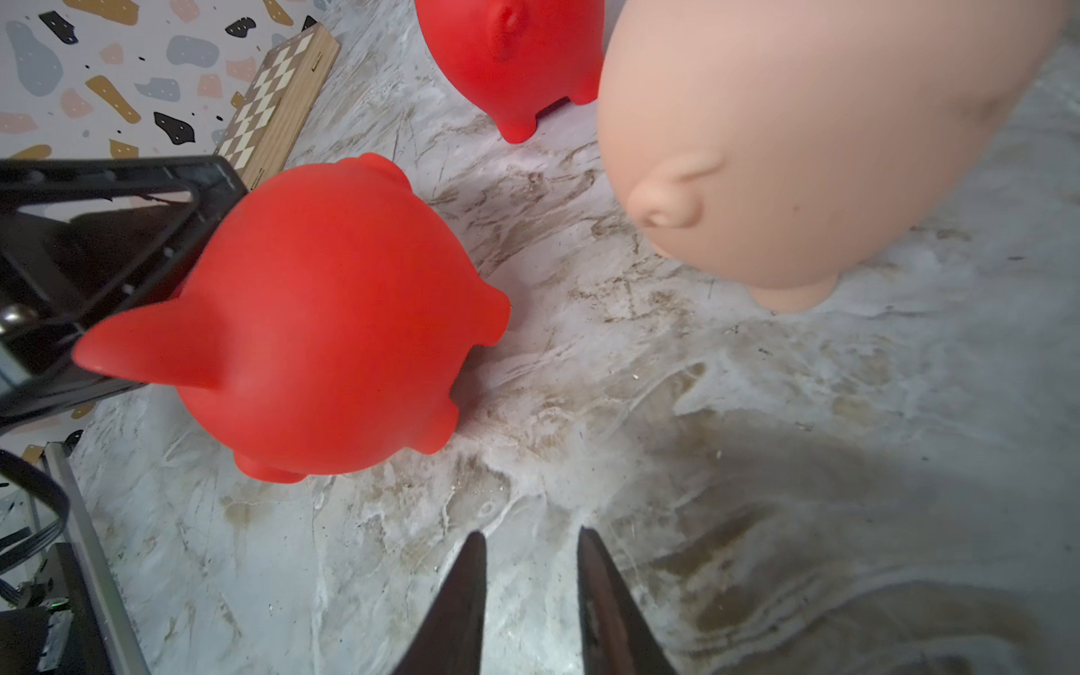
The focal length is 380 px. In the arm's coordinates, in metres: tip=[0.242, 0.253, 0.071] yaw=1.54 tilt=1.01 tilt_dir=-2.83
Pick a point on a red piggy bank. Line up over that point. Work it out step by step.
Red piggy bank: pixel (324, 322)
Spot straight below the gripper: (606, 547)
Offset right in the picture ≈ -0.056 m
Offset up in the picture ≈ 0.057 m
Picture right, in the arm's axes = (cos(yaw), sin(yaw)) = (cos(1.54), sin(1.54)) = (0.031, 1.000)
Picture up, in the arm's axes = (-sin(yaw), cos(yaw)) = (-1.000, 0.031)
Move = offset right · picture right + offset up · picture up = -0.056 · (0.031, 1.000) + 0.057 · (-1.000, 0.031) = (-0.059, -0.054) m
Goal = tip + move = (0.242, 0.253) + (-0.059, -0.054) = (0.183, 0.199) m
Length of the move = √((-0.059)² + (-0.054)²) = 0.080 m
Lined up before moving (within 0.02 m)? 0.080 ≥ 0.02, so no
